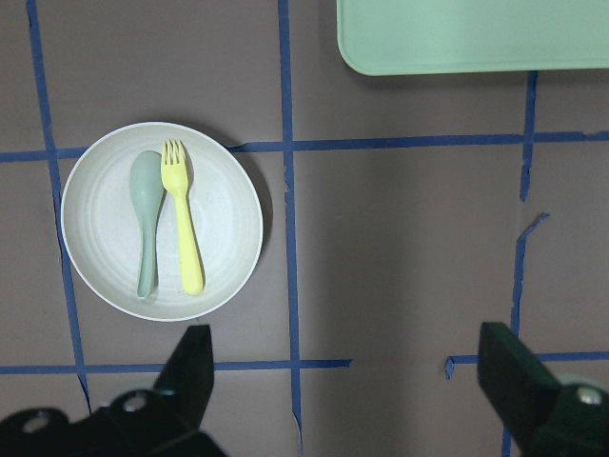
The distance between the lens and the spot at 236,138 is 0.450 metres.
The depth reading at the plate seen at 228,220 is 0.463 metres.
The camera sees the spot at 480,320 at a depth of 0.485 metres.
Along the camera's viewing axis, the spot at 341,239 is 0.468 metres out.
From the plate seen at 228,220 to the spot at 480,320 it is 0.292 metres.
